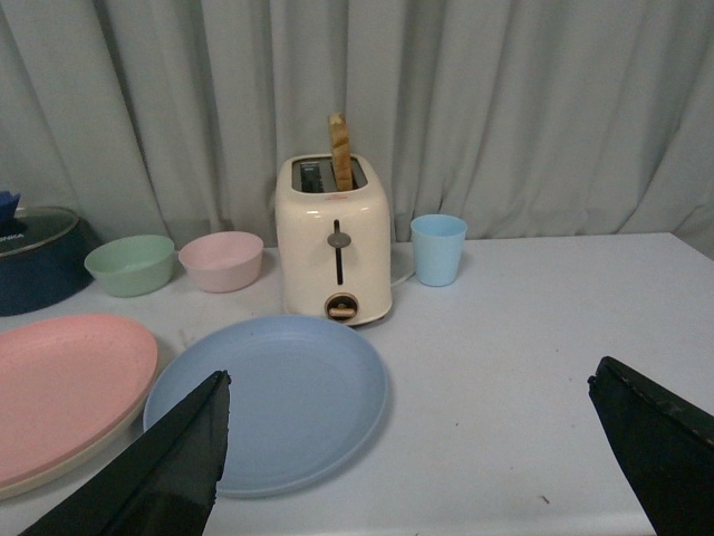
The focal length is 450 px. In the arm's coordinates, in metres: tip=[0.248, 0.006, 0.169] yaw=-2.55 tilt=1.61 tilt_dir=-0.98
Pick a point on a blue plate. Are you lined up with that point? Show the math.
Blue plate: at (270, 398)
Where the gripper would land if lowered vertically: below the image
Offset right in the image ≈ -0.102 m
Offset up in the image ≈ 0.260 m
Image right, in the arm's axes = (cos(yaw), sin(yaw)) = (cos(-2.55), sin(-2.55)) = (-0.830, -0.558)
Image up, in the arm's axes = (-sin(yaw), cos(yaw)) = (0.558, -0.830)
Move = offset right * image right + offset up * image up = -0.102 * (-0.830, -0.558) + 0.260 * (0.558, -0.830) = (0.230, -0.159) m
Goal = tip + move = (0.248, 0.006) + (0.230, -0.159) = (0.478, -0.153) m
Distance to move = sqrt(0.230^2 + (-0.159)^2) = 0.280 m
Lined up (within 0.02 m)? 0.280 >= 0.02, so no
